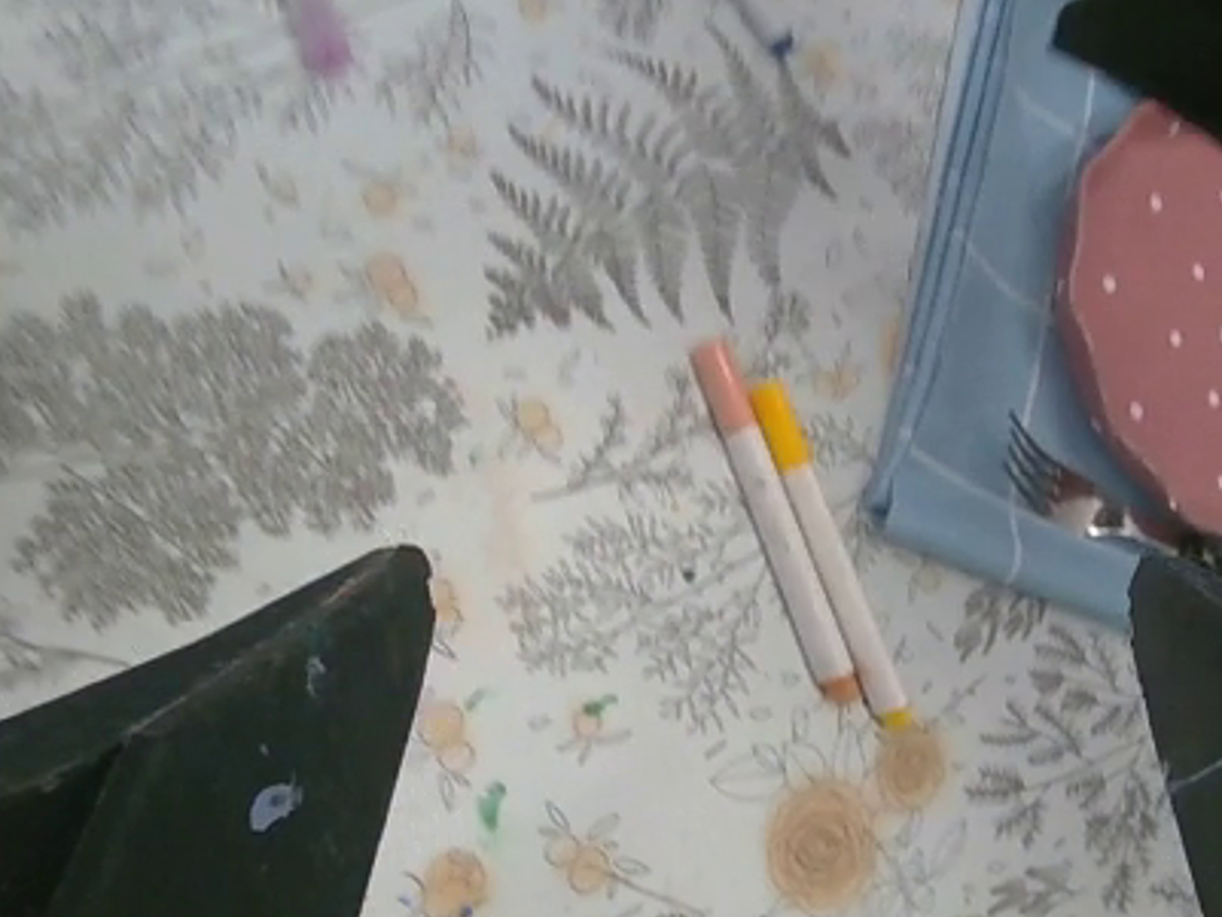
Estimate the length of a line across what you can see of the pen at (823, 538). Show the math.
Actual size ≈ 12.1 cm
Edge pixels: (763, 386), (897, 726)
Size in pixels = √((897 - 763)² + (726 - 386)²) = 365 px
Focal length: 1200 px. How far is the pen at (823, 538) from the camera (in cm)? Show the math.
Distance = focal length · actual size / size in pixels = 1200 · 12.1 / 365 = 39.8 cm
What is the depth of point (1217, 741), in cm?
12.1
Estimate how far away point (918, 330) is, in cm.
43.4
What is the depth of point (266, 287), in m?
0.338
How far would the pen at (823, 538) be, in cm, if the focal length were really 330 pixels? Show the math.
Distance = focal length · actual size / size in pixels = 330 · 12.1 / 365 = 10.9 cm
